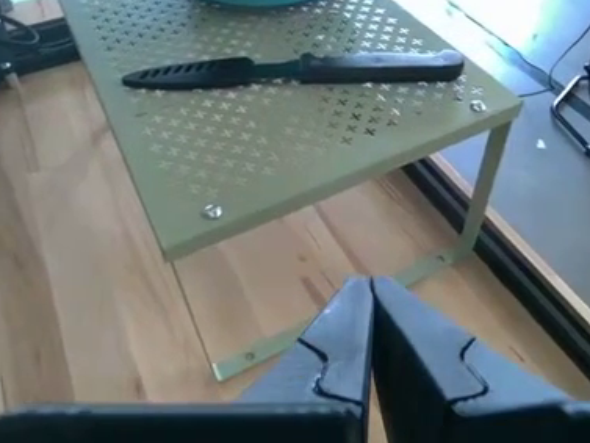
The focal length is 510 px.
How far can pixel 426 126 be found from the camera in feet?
0.963

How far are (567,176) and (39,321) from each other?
1649mm

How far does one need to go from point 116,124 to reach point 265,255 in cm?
16.8

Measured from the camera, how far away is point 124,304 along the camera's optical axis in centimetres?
40.1

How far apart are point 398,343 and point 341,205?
1.250 feet

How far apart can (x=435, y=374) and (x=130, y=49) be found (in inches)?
13.72

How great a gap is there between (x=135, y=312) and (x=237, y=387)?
0.336ft

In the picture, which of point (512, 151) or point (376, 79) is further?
point (512, 151)

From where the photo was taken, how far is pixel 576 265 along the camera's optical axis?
4.575 ft

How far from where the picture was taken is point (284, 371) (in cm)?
6.5

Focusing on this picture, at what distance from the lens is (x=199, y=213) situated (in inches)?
10.19

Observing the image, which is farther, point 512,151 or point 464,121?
point 512,151

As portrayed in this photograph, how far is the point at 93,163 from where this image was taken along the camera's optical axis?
1.651 ft

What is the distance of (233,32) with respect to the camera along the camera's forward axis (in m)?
0.364

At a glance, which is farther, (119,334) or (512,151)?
(512,151)

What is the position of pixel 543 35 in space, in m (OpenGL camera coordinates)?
(1.099, 0.822, -2.128)

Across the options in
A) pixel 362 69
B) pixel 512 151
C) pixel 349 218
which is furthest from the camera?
pixel 512 151

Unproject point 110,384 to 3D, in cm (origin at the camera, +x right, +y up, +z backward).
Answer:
(-12.7, -11.2, -36.1)

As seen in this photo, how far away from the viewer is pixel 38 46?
0.619 metres

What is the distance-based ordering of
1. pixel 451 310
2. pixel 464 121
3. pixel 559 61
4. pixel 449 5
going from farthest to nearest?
1. pixel 449 5
2. pixel 559 61
3. pixel 451 310
4. pixel 464 121

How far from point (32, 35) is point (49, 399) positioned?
467 mm

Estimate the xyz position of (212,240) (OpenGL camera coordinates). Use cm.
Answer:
(-4.1, -0.9, -25.6)

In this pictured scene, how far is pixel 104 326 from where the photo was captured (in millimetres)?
389
